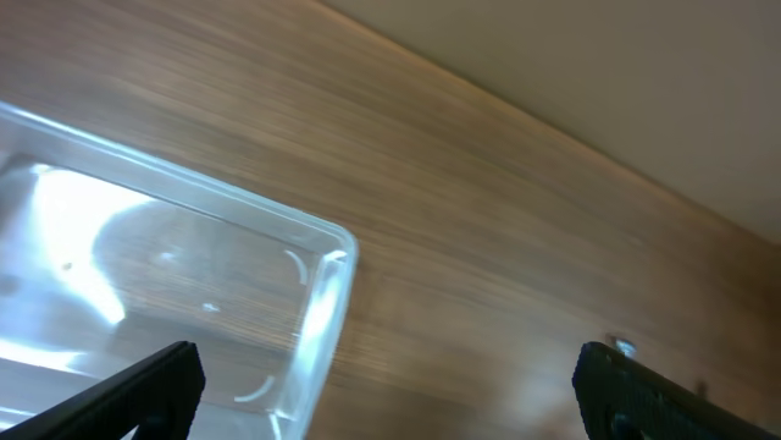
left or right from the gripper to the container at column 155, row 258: Left
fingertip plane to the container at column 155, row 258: 24 centimeters
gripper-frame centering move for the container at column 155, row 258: Left 22 centimeters, down 12 centimeters
